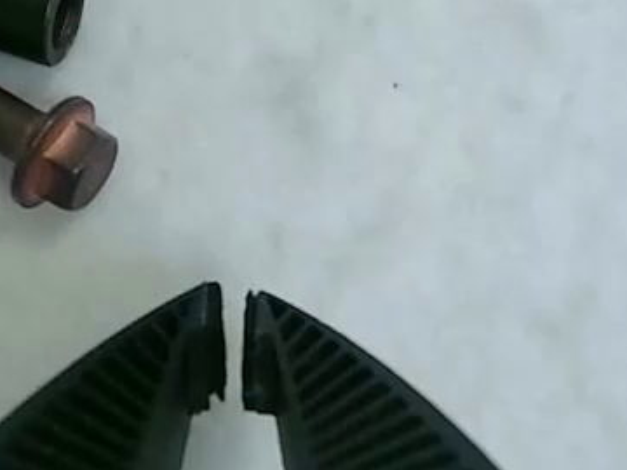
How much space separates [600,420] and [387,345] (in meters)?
0.039

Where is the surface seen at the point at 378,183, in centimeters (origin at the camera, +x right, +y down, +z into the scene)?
(1.2, -0.9, 14.1)

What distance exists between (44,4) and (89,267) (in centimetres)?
4.4

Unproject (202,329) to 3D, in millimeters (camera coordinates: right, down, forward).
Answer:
(-16, 14, 117)

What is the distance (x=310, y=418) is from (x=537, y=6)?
0.292 feet

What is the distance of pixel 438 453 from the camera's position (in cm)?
9.5

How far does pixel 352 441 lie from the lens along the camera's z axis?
3.83 inches

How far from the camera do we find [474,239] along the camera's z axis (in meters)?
0.142

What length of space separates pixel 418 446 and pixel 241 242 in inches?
2.12

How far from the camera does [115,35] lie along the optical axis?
0.137 metres

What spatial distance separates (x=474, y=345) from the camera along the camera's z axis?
0.141 meters

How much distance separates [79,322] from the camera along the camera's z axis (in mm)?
133

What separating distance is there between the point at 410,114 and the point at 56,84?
63 mm

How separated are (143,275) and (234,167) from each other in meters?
0.025

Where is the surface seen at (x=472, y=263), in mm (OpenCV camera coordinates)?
(28, 5, 142)

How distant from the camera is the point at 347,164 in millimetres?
140

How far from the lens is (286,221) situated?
13.9cm

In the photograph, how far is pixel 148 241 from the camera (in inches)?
5.34
